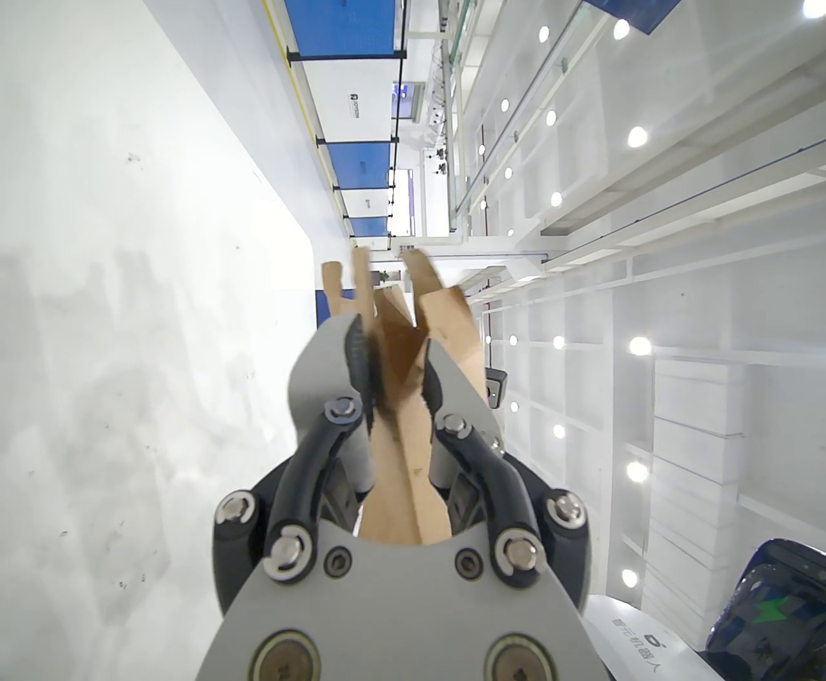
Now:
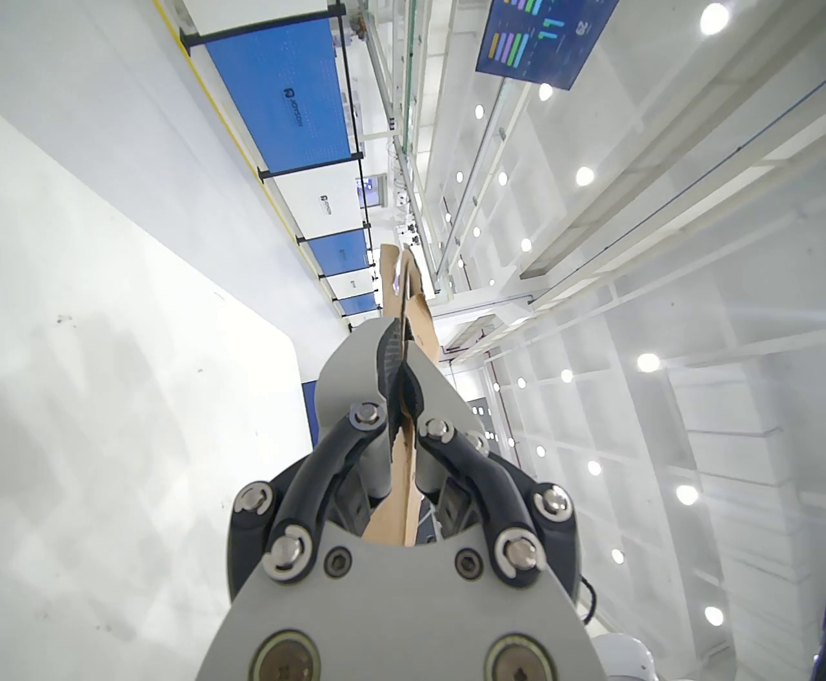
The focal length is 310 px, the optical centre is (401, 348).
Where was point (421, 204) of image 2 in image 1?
[456, 127]
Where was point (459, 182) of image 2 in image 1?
[503, 111]
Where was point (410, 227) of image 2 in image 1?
[439, 152]
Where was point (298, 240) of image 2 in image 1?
[318, 141]
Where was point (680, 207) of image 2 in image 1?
[723, 197]
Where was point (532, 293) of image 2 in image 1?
[549, 252]
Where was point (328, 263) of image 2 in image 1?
[345, 174]
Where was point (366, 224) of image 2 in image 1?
[394, 138]
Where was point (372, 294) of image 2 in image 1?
[385, 219]
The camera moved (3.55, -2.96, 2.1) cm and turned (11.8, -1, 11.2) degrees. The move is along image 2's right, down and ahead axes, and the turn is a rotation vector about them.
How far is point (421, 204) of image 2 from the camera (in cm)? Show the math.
Match in image 1: (456, 127)
Lens distortion: small
With the camera's turn undone = (456, 127) rotated by (-11.8, 1, -11.2) degrees = (422, 205)
Parallax in x = 422 - 421 = 1 px, too small to triangulate
Depth ~ 658.4 cm
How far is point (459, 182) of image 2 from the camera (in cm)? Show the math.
Match in image 1: (503, 111)
Lens distortion: too large to triangulate
Depth ~ 585.2 cm
